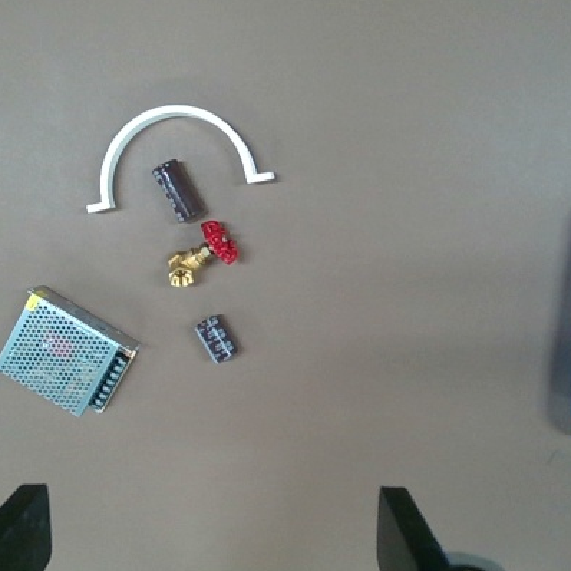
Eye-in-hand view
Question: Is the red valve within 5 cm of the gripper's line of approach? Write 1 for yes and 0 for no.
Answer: 0

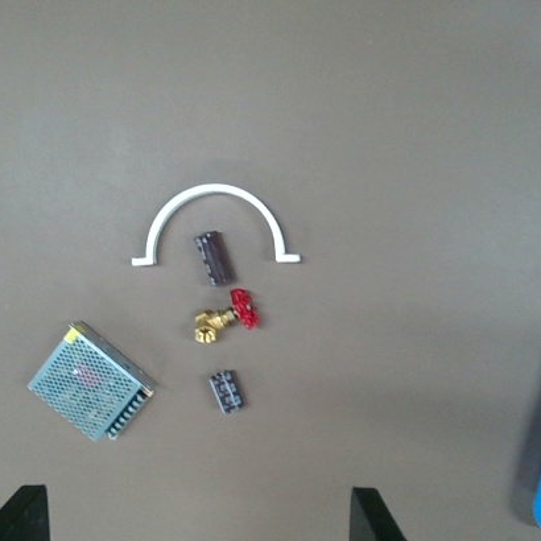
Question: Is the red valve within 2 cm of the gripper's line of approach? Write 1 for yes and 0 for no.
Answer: 0

